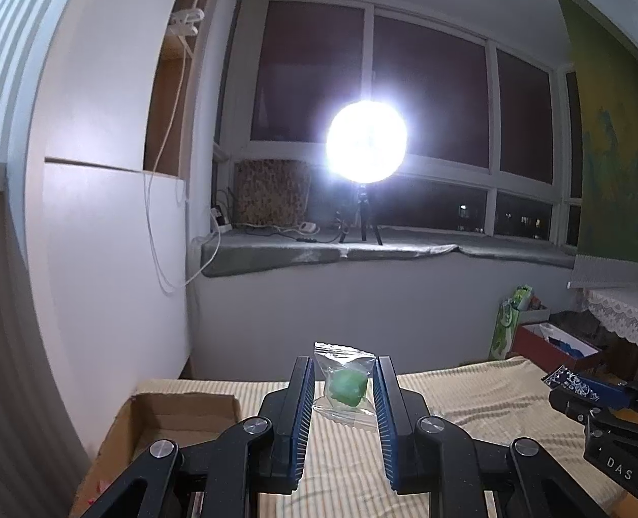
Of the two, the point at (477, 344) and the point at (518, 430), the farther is the point at (477, 344).
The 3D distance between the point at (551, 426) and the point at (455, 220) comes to 1.573 metres.
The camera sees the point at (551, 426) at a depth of 0.344 metres.
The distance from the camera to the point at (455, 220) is 1.762 metres.
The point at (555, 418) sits 0.362 metres from the camera.
